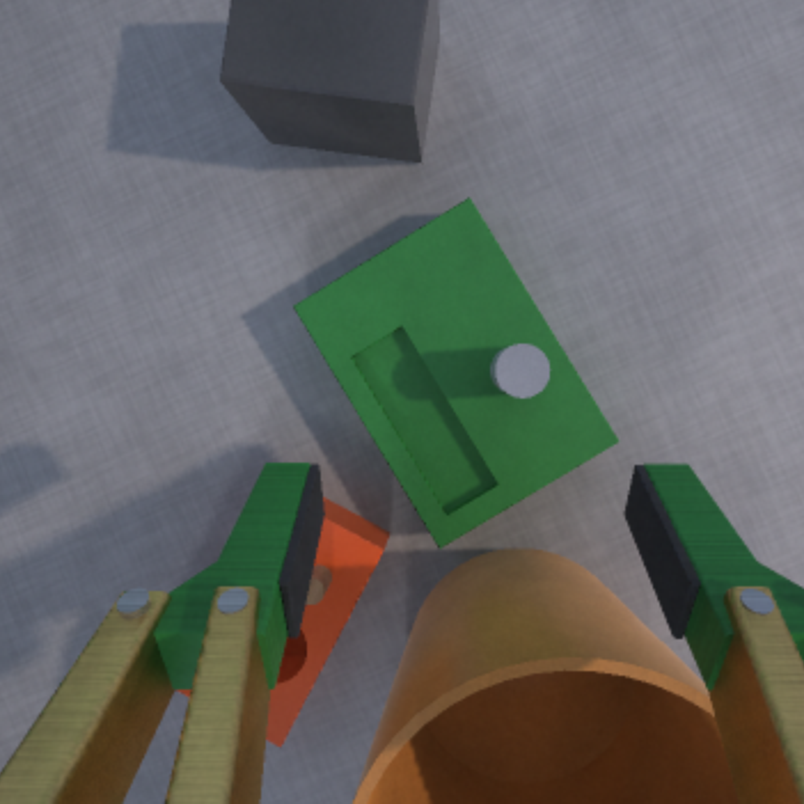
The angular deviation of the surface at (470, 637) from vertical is 5 degrees.
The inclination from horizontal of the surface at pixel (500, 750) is 0 degrees.
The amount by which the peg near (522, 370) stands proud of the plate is 2.3 cm.
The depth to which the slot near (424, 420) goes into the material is 0.5 cm.
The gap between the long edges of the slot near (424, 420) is 2.1 cm.
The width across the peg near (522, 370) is 1.6 cm.
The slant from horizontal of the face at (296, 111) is 90 degrees.
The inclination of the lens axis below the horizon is 84 degrees.
